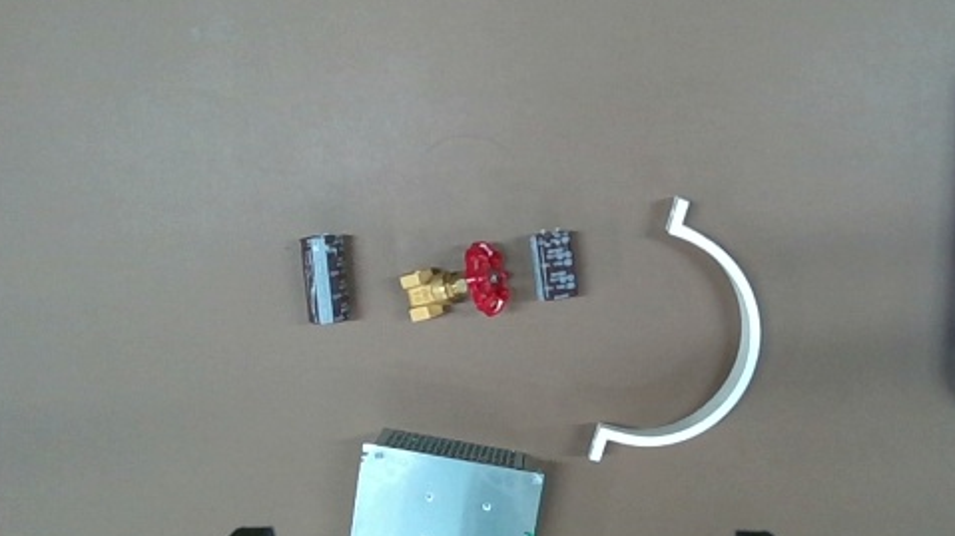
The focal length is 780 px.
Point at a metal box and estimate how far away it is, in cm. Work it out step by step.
Position in the image: (447, 507)
Edges: (355, 497), (536, 527)
Apparent size = √((536 - 355)² + (527 - 497)²) = 183 px
Real size ≈ 13.0 cm
Depth = focal length · real size / apparent size = 780 · 13.0 / 183 = 55.4 cm
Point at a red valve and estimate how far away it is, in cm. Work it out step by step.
Position in the image: (487, 271)
Edges: (487, 244), (487, 315)
Apparent size = 315 - 244 = 71 px
Real size ≈ 4.9 cm
Depth = focal length · real size / apparent size = 780 · 4.9 / 71 = 53.8 cm
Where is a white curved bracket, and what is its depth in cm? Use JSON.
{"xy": [730, 393], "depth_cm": 55.1}
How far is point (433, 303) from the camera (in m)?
0.55
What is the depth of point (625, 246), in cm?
56.1
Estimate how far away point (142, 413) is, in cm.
57.9
